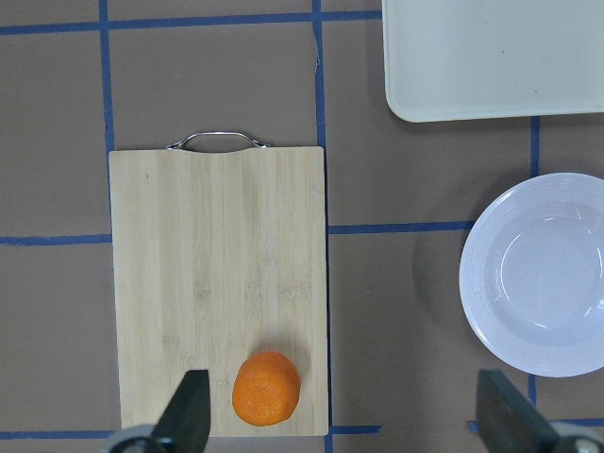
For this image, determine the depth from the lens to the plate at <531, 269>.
50.3 cm.
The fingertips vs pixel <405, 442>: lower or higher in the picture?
Higher.
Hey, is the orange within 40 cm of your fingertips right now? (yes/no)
Yes.
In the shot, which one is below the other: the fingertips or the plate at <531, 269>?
The fingertips.
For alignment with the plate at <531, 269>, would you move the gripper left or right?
Right.
